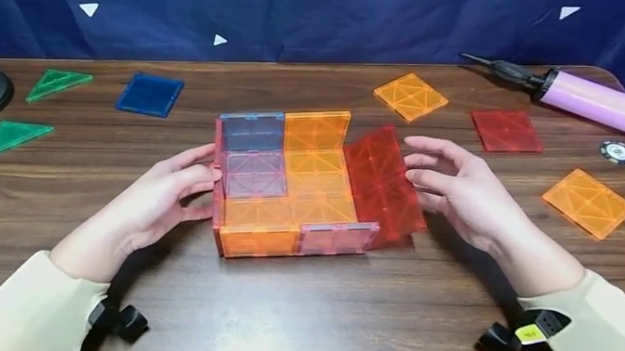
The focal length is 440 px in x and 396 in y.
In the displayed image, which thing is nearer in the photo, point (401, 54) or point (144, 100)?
point (144, 100)

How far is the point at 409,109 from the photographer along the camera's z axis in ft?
2.045

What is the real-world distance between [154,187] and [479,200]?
295 mm

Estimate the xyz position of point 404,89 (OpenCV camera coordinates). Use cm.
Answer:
(13.2, -13.9, 64.1)

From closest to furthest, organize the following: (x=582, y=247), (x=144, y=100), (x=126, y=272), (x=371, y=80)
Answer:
(x=126, y=272) < (x=582, y=247) < (x=144, y=100) < (x=371, y=80)

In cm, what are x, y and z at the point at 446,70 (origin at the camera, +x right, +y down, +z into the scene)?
(20.5, -18.1, 68.8)

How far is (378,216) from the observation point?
0.501 metres

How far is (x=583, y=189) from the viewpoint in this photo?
0.567 m

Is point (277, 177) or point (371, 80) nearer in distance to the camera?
point (277, 177)

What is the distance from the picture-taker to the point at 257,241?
44.4cm

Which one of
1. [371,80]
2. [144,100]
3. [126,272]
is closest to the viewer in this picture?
[126,272]

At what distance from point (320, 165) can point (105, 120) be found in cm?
29.7

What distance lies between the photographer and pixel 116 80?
60.8 centimetres

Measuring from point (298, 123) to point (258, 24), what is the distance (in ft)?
0.633

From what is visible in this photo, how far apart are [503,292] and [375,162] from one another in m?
0.198

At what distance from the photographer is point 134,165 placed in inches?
20.95

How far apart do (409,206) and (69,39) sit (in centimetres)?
53.2

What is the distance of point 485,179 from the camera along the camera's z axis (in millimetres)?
429

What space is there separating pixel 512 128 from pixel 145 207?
49.3cm

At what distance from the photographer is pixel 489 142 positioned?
1.975 feet

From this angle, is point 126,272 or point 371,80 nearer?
point 126,272

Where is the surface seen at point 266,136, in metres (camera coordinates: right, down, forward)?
(-0.056, -0.054, 0.527)

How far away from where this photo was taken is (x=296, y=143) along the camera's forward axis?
55.4 cm
